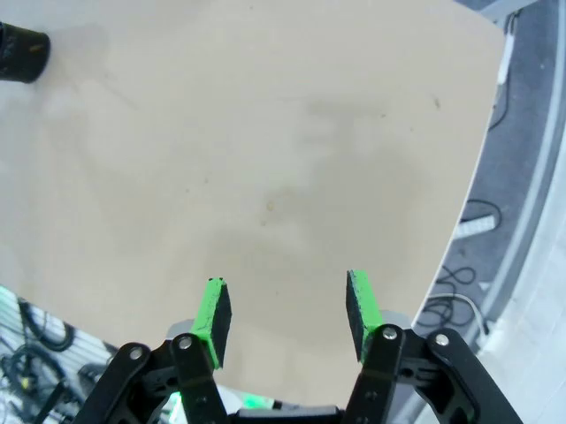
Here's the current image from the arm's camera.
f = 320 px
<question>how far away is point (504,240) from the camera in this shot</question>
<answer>127.2 cm.</answer>
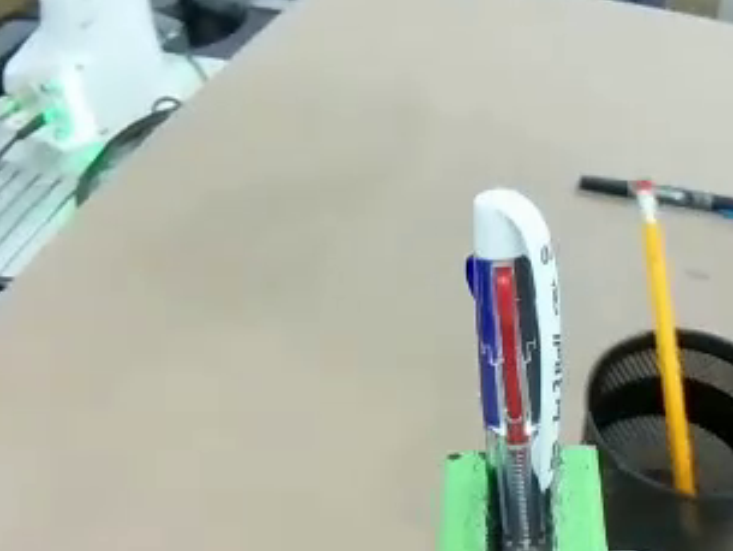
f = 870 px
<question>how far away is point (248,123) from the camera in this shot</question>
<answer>63.7 cm.</answer>
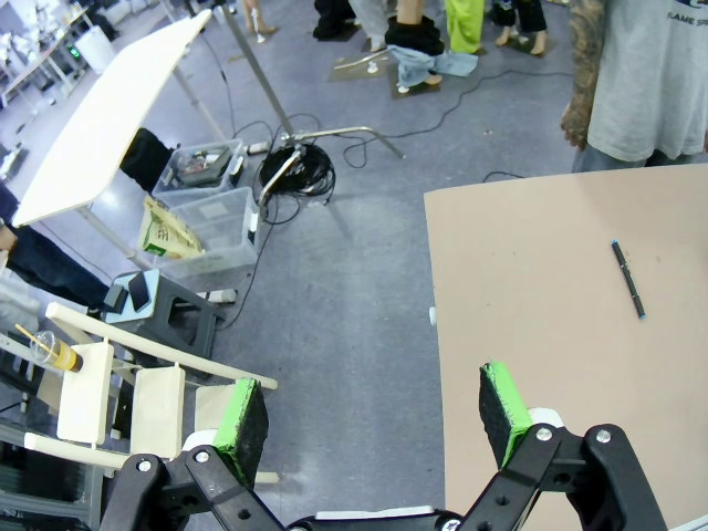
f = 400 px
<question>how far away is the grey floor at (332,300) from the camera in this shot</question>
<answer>161.8 cm.</answer>
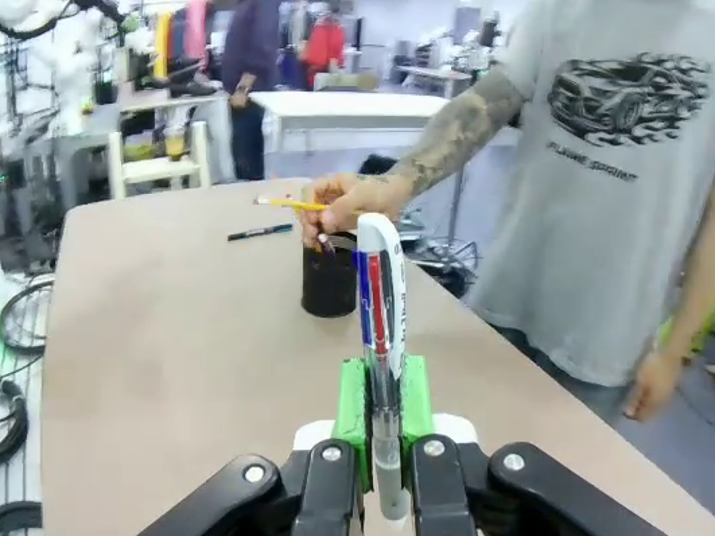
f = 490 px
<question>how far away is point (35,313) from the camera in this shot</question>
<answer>79.1 cm.</answer>
